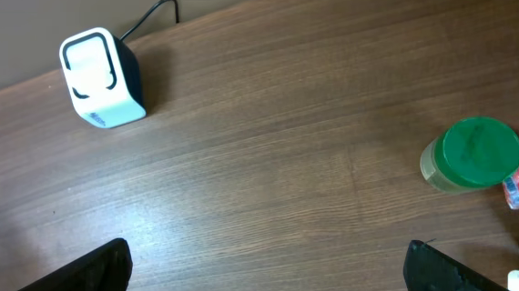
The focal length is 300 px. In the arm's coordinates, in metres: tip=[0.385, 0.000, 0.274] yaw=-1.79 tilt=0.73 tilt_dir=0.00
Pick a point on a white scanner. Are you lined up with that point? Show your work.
White scanner: pixel (97, 58)
Going straight down, the gripper lands at: (312, 237)
Gap right in the image ~ -0.288 m
Gap up in the image ~ 0.239 m
Image right, in the arm's axes = (cos(yaw), sin(yaw)) = (cos(-1.79), sin(-1.79)) = (-0.217, -0.976)
Image up, in the arm's axes = (-sin(yaw), cos(yaw)) = (0.976, -0.217)
Move = gap right * image right + gap up * image up = -0.288 * (-0.217, -0.976) + 0.239 * (0.976, -0.217) = (0.296, 0.229) m
Target = tip + move = (0.385, 0.000) + (0.296, 0.229) = (0.681, 0.229) m
Length of the move = sqrt(0.296**2 + 0.229**2) = 0.374 m
Lined up (within 0.02 m)? 0.374 >= 0.02, so no
